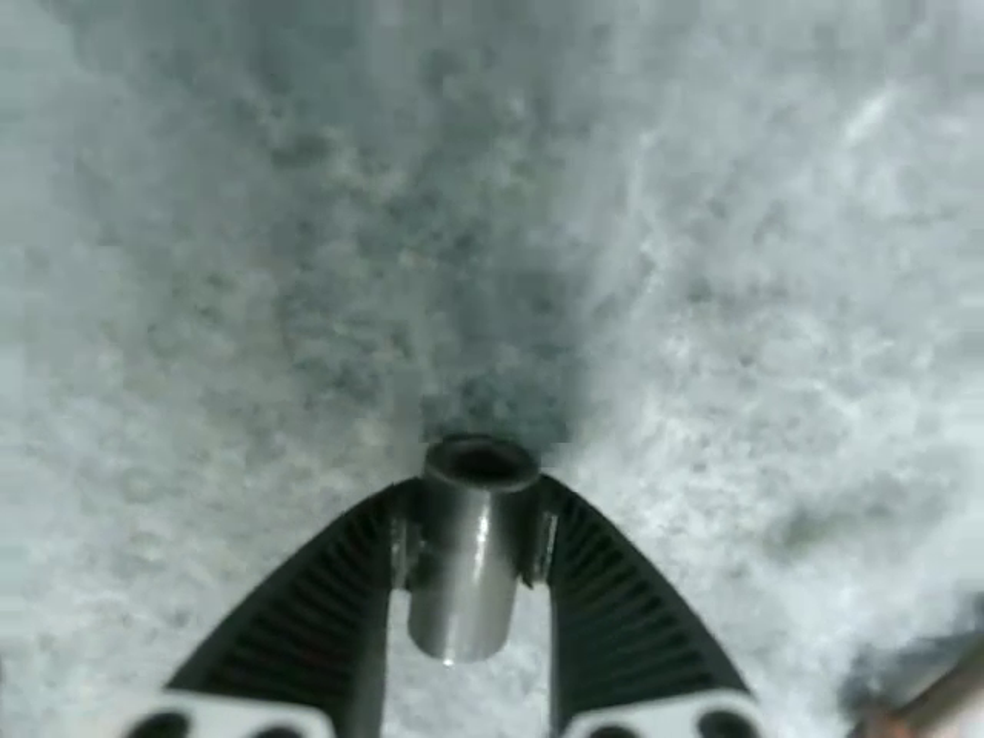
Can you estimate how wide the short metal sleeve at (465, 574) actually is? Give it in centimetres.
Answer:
1.7 cm
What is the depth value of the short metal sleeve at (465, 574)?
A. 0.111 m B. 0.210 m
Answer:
A
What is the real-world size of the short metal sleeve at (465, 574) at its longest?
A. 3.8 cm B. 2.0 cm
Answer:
A
